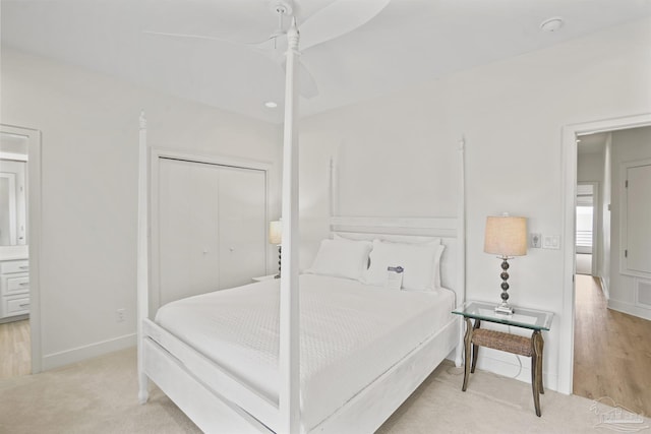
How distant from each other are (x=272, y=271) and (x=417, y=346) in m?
2.73

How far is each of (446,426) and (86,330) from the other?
3064 mm

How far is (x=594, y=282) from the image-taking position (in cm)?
603

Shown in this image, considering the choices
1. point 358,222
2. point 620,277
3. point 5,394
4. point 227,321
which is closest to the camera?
point 227,321

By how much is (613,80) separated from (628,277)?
331cm

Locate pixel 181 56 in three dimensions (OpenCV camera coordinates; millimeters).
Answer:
(-1189, -1327, 2684)

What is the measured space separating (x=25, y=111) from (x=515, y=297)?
13.9 ft

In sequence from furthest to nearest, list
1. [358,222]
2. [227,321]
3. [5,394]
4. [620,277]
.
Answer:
1. [620,277]
2. [358,222]
3. [5,394]
4. [227,321]

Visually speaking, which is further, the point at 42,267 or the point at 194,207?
the point at 194,207

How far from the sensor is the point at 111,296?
310 cm

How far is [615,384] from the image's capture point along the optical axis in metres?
2.47

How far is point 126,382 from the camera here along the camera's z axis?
253 centimetres

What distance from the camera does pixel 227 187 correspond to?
402 centimetres

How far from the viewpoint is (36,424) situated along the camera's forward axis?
2039mm

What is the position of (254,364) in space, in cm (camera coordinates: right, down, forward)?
(-33, 69, 153)

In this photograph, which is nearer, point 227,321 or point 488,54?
point 227,321

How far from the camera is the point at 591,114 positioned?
2.33 m

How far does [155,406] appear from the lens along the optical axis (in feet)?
7.27

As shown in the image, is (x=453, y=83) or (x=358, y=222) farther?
(x=358, y=222)

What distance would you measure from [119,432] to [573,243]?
3277 millimetres

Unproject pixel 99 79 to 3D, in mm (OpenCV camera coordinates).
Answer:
(-2085, -1265, 2994)

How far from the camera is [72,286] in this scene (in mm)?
2869

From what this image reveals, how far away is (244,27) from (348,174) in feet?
6.33
